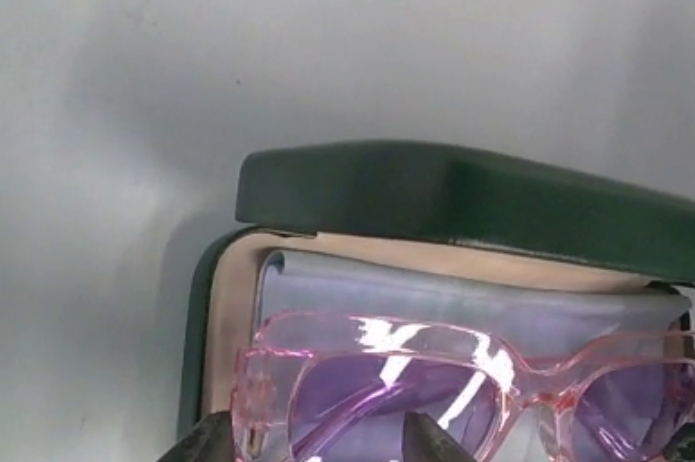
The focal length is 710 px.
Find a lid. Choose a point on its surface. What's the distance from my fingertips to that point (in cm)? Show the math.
Where the fingertips would meet: pixel (316, 413), depth ~ 14.9 cm
Lid: pixel (397, 189), depth ~ 9.9 cm
Ahead = object depth - fingertip depth = 9.9 - 14.9 = -5.0 cm
Right of the fingertips ~ 1.2 cm
Down from the fingertips ~ -3.7 cm
Total distance = sqrt(ahead**2 + right**2 + down**2) = sqrt((-5.0)**2 + 1.2**2 + (-3.7)**2) = 6.3 cm
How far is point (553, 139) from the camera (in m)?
0.21
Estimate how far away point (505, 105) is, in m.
0.20
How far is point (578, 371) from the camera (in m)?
0.19
